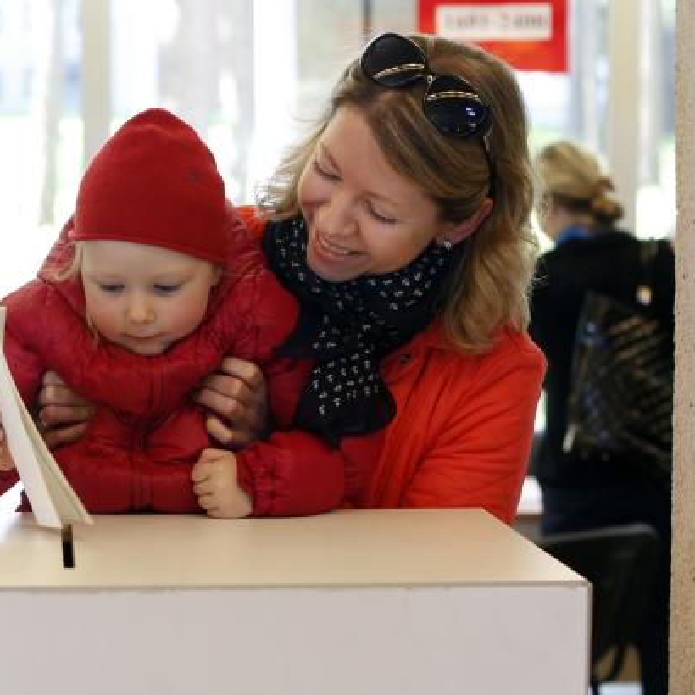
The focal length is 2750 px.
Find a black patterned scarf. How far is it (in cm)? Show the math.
Pixel: (351, 329)
Opposite edges: (304, 219), (339, 444)
Size in pixels = sqrt((339 - 304)^2 + (444 - 219)^2) = 228 px
Real size ≈ 19.7 cm
Distance = focal length * real size / size in pixels = 2750 * 19.7 / 228 = 237.6 cm
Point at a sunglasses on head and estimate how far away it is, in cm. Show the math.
Pixel: (438, 94)
Opposite edges: (370, 41), (492, 153)
Size in pixels = sqrt((492 - 370)^2 + (153 - 41)^2) = 166 px
Real size ≈ 14.1 cm
Distance = focal length * real size / size in pixels = 2750 * 14.1 / 166 = 233.6 cm
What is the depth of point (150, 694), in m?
1.922
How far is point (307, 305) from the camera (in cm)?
238.4
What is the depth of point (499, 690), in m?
1.925
